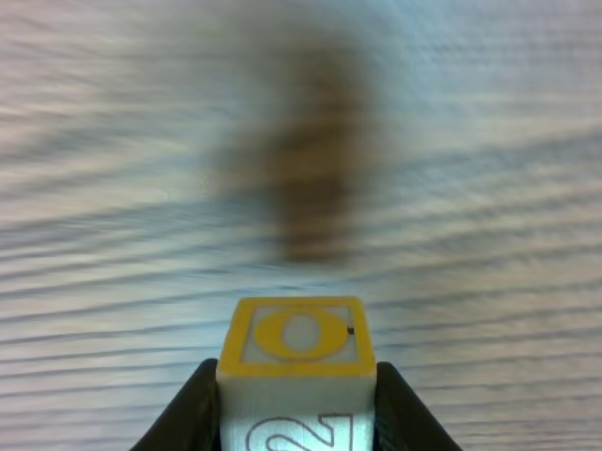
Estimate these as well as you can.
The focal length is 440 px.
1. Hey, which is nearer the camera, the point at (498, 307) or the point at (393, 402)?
The point at (393, 402) is nearer.
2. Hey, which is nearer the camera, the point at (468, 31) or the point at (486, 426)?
The point at (468, 31) is nearer.
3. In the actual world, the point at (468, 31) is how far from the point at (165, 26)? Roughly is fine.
3 in or so.
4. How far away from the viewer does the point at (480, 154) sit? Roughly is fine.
5 in from the camera.
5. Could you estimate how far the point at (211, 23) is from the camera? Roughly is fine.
Maybe 4 in.
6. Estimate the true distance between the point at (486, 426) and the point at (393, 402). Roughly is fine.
4 in or so.
